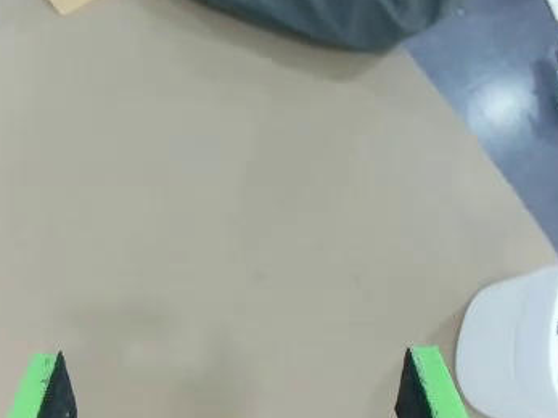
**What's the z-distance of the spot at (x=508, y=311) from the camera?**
The distance from the camera to the spot at (x=508, y=311) comes out to 45.2cm.

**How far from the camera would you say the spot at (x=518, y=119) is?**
In this image, the depth of the spot at (x=518, y=119) is roughly 178.0cm.

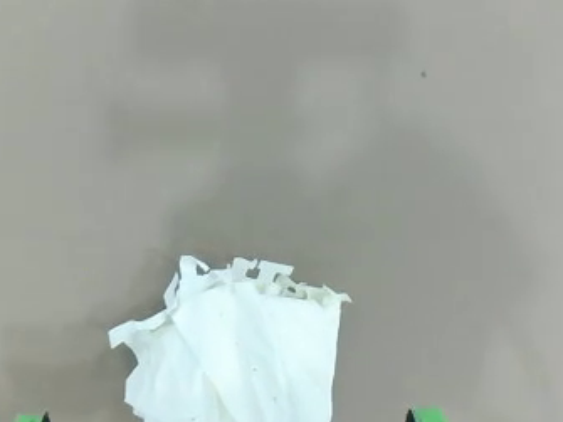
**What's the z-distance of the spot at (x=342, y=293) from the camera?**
The distance from the camera to the spot at (x=342, y=293) comes out to 18.3cm.

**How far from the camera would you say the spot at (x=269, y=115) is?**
In this image, the depth of the spot at (x=269, y=115) is roughly 17.8cm.

